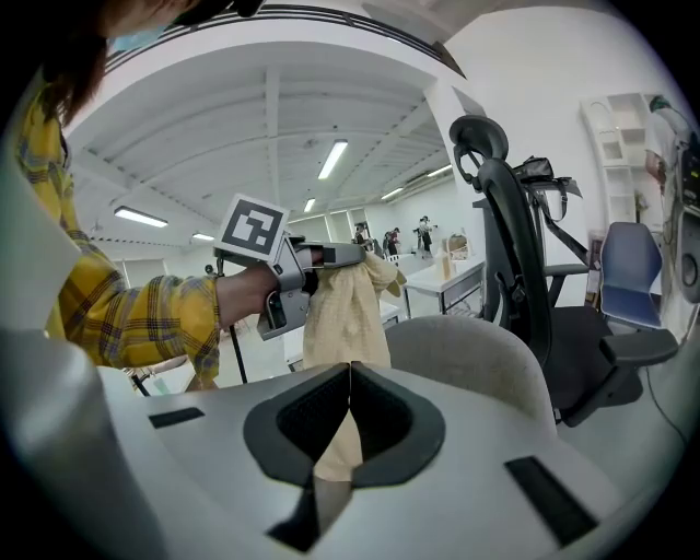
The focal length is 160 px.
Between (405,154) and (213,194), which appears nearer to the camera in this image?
(213,194)

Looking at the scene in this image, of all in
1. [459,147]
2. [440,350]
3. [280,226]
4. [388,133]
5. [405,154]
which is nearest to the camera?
[280,226]

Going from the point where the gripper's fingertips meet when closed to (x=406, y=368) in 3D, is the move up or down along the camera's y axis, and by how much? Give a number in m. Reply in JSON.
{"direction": "down", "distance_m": 0.092}

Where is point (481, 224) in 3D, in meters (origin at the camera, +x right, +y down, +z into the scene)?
(1.149, -0.493, 1.196)

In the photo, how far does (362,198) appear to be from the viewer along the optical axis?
4611 mm

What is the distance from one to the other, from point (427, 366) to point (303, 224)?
481.2 centimetres

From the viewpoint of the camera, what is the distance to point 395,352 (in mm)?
262

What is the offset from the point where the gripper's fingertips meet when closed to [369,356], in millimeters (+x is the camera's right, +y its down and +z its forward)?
(31, 49, 106)

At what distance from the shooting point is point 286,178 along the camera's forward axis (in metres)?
2.942

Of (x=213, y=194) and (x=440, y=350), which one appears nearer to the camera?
(x=440, y=350)

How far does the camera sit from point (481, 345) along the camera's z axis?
0.595 ft

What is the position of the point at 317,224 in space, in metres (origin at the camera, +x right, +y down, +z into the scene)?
(-0.966, -1.613, 4.581)

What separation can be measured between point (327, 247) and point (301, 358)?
73.6cm

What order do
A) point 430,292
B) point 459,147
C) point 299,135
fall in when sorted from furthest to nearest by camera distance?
1. point 299,135
2. point 430,292
3. point 459,147

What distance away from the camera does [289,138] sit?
156.2cm

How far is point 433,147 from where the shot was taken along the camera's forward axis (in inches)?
110.83

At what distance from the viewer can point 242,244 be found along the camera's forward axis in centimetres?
14.6

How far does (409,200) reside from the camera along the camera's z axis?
464.5 cm

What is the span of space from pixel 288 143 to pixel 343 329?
2.757m

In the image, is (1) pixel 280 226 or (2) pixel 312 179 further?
(2) pixel 312 179

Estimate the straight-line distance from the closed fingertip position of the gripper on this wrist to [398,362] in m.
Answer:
0.193

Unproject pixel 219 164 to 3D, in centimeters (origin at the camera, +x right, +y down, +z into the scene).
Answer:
(-187.5, -165.2, 168.9)

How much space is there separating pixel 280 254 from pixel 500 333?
29.1cm

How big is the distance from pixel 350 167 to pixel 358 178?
34.6 cm

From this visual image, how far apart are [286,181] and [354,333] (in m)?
3.824

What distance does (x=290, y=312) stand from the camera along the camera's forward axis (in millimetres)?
188

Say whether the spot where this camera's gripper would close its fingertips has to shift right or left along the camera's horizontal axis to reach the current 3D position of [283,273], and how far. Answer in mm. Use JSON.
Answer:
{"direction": "left", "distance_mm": 64}
